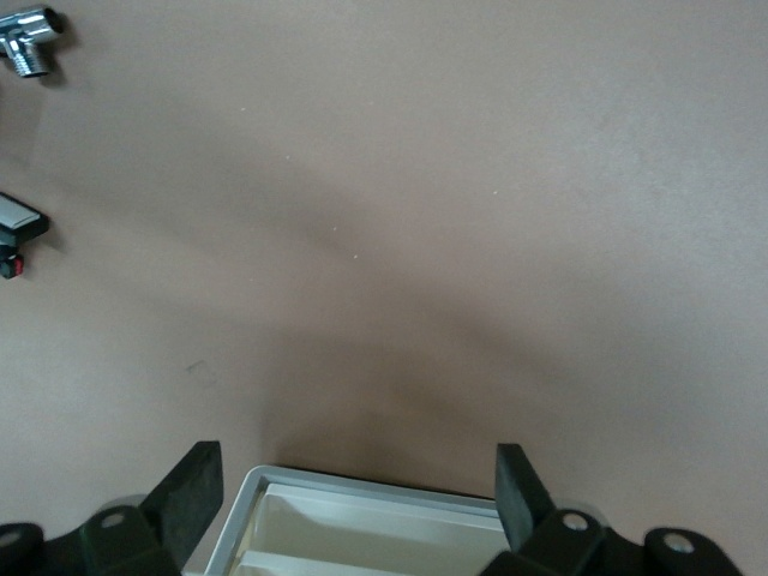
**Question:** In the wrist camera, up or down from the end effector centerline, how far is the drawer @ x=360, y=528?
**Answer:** 6.7 inches down

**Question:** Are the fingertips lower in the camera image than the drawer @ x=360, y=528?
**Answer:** no

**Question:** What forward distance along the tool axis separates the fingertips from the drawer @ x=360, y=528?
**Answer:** roughly 9.4 inches

